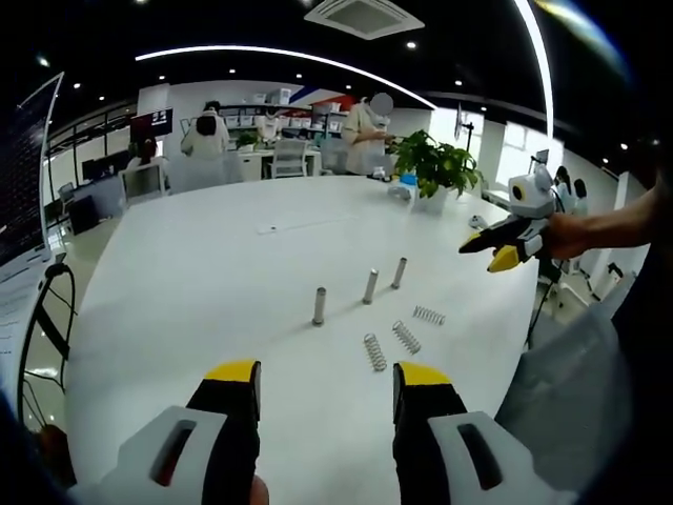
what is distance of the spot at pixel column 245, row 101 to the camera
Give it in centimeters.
About 400.1 centimetres

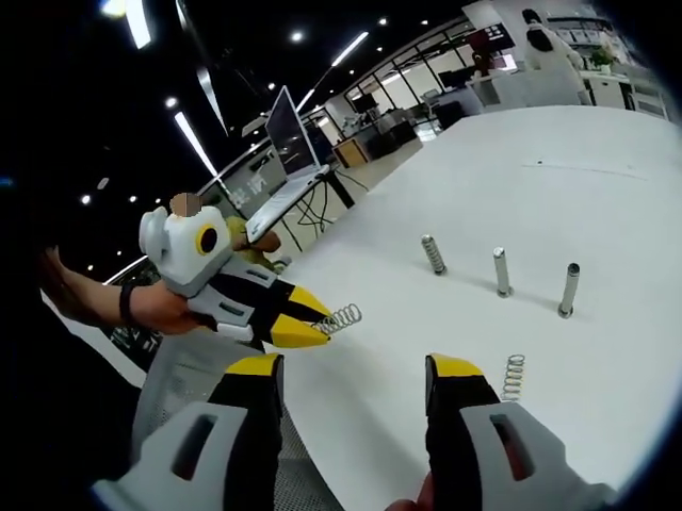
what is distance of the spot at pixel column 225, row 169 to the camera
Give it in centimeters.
About 481.3 centimetres

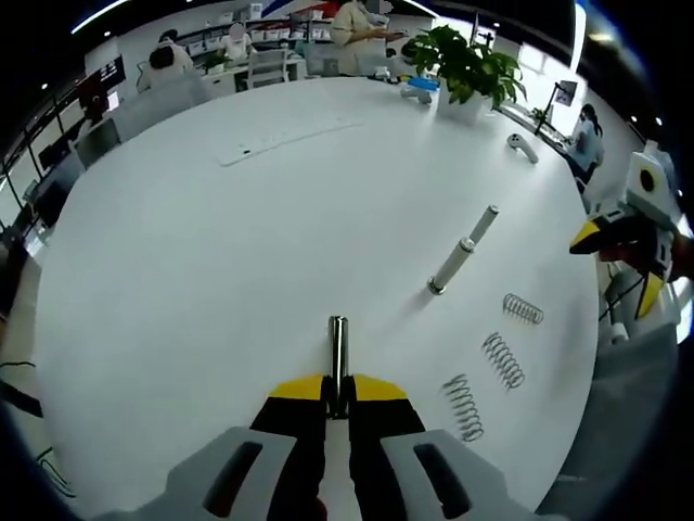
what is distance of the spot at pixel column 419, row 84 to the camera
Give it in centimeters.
About 92.2 centimetres

